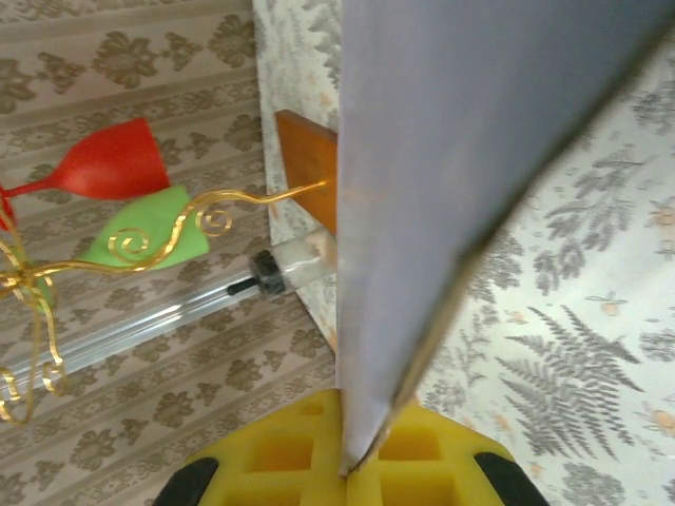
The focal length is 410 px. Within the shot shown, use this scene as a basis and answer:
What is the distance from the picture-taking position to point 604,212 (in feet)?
0.700

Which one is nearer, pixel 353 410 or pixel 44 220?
pixel 353 410

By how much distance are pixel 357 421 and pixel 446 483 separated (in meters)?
0.019

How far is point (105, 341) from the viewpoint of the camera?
0.779 metres

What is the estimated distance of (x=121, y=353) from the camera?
31.20 inches

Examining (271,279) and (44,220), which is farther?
(44,220)

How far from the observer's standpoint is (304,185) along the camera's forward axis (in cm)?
47.0

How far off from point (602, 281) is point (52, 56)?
55.5 centimetres

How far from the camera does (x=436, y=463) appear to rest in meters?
0.063

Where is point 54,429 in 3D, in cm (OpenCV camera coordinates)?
(-49.2, 30.4, 70.0)

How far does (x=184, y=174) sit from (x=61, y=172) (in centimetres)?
22.1

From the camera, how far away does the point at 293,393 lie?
77.4cm

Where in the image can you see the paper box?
(443, 158)

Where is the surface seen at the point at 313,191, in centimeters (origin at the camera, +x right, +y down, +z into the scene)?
(-3.2, -7.4, 49.7)

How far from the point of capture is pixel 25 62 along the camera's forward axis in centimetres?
43.2

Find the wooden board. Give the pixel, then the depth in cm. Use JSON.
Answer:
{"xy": [306, 169], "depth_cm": 49.2}

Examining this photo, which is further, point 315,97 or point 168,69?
point 168,69

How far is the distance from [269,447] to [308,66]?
43.0 centimetres

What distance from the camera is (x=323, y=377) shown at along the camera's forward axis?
79.8 cm
